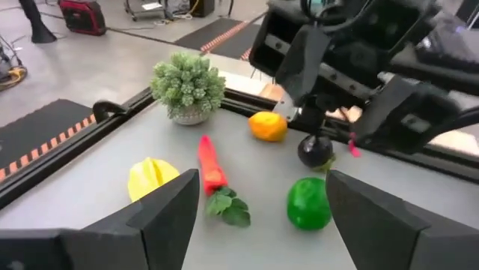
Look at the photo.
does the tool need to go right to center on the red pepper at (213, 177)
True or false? false
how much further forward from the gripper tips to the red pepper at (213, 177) around 233 mm
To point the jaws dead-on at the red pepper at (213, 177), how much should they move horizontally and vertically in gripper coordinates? 54 mm to the left, then 129 mm down
